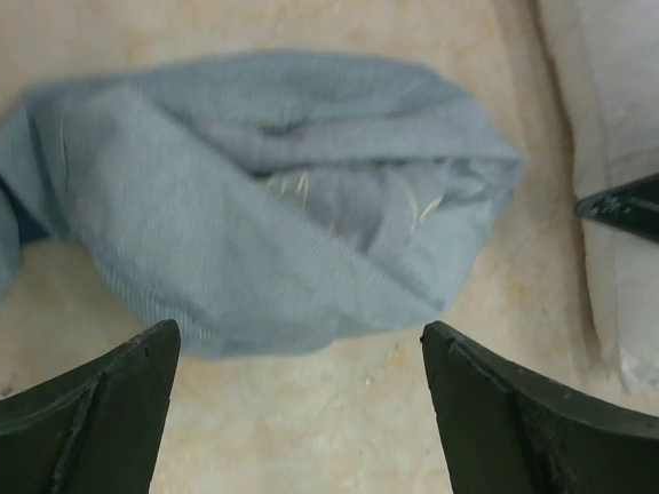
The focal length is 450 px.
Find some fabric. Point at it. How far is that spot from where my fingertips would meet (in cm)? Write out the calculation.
Where the fingertips would meet: at (301, 332), depth ~ 14.9 cm
Fabric: at (274, 200), depth ~ 26.6 cm
Forward = object depth - fingertip depth = 26.6 - 14.9 = 11.7 cm
Right of the fingertips ~ -1.6 cm
Down from the fingertips ~ -6.3 cm
Distance = sqrt(forward**2 + right**2 + down**2) = sqrt(11.7**2 + (-1.6)**2 + (-6.3)**2) = 13.4 cm
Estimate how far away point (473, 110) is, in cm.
38.1
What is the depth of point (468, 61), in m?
0.507
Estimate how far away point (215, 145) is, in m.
0.300
